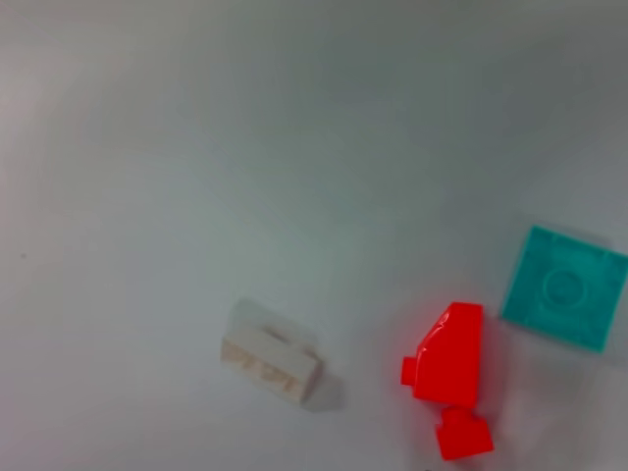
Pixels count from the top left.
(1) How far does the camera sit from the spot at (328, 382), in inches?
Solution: 7.8 inches.
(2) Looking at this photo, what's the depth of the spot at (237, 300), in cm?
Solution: 20.7 centimetres.
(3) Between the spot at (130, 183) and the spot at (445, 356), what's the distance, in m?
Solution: 0.127 metres.
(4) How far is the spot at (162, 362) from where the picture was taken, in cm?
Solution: 20.7 centimetres.
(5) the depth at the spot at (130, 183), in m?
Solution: 0.219 metres.
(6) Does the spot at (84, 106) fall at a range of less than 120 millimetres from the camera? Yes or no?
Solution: No.
